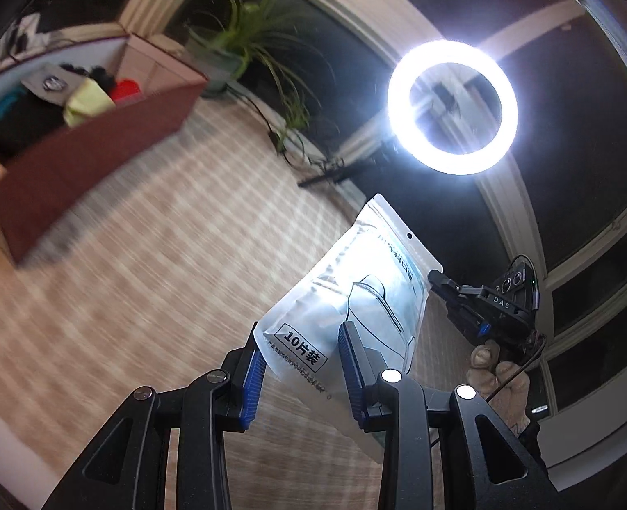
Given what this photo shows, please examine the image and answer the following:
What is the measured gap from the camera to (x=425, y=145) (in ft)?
1.34

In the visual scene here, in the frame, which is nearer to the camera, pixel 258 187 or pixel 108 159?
pixel 108 159

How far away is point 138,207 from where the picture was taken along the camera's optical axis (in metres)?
0.22

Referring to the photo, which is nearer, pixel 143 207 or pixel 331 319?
pixel 331 319

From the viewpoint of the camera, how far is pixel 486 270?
775mm

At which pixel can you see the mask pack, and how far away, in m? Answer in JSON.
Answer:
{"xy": [350, 303], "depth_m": 0.153}

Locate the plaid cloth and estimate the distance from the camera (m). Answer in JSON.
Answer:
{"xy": [153, 303], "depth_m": 0.193}

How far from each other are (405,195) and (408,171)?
0.07 meters

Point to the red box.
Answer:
(84, 155)

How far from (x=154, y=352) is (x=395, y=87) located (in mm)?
495

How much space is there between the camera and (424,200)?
2.169ft

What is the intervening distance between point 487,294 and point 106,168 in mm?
438

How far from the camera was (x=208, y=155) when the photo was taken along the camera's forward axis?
343mm

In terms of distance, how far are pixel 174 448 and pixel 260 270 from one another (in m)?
0.23

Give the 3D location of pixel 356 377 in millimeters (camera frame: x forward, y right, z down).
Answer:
(78, 15, 42)

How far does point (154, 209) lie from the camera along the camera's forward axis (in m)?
0.24

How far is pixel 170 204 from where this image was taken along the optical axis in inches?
10.08

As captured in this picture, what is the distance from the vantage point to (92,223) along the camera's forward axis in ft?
0.57

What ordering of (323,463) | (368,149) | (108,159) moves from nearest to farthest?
(108,159)
(323,463)
(368,149)

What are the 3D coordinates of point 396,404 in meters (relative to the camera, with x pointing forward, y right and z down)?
(0.061, 0.025, 0.043)
